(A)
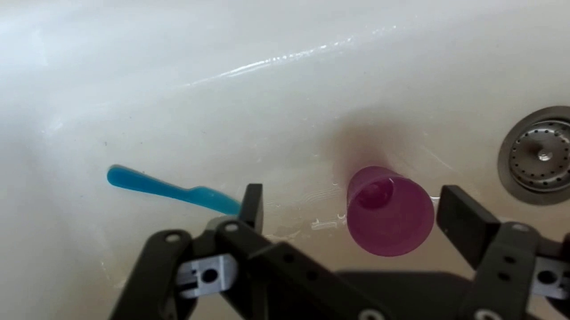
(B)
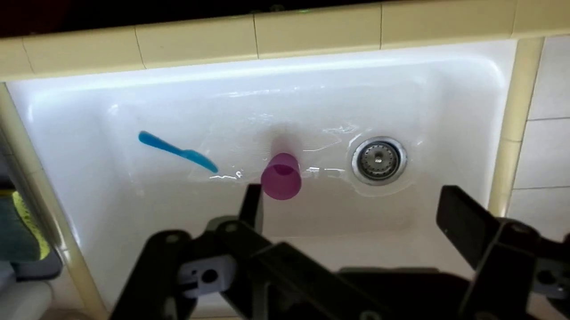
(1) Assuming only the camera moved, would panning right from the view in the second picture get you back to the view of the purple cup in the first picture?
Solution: no
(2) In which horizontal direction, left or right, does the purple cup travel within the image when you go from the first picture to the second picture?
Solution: left
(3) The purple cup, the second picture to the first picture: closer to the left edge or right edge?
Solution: right edge
